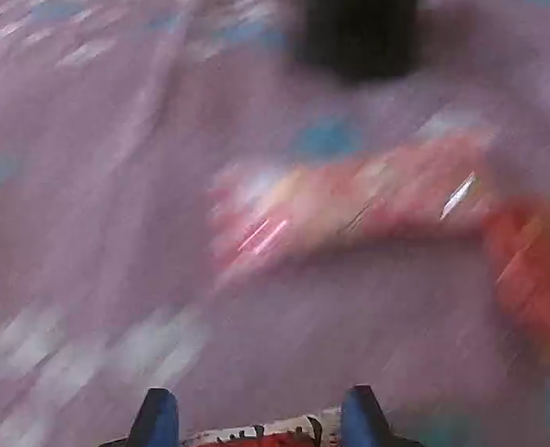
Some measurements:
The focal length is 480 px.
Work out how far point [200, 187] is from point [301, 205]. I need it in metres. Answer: Close to 0.045 metres.
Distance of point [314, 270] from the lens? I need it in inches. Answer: 5.9 inches or so.
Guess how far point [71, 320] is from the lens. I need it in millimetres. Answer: Roughly 149 millimetres.
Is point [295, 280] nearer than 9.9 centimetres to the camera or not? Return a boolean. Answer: False
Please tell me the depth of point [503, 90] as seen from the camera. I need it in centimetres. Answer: The camera is 18.9 centimetres from point [503, 90].
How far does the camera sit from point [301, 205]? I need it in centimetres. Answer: Roughly 14.7 centimetres from the viewpoint.
